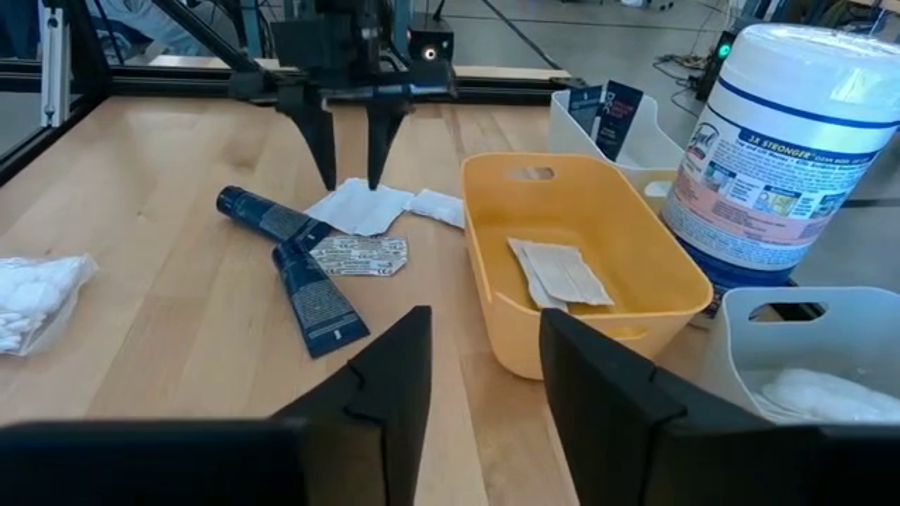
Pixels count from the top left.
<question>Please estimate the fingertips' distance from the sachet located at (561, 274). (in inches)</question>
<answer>11.7</answer>
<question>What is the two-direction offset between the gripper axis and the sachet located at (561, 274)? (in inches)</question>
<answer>right by 3.4; down by 4.1</answer>
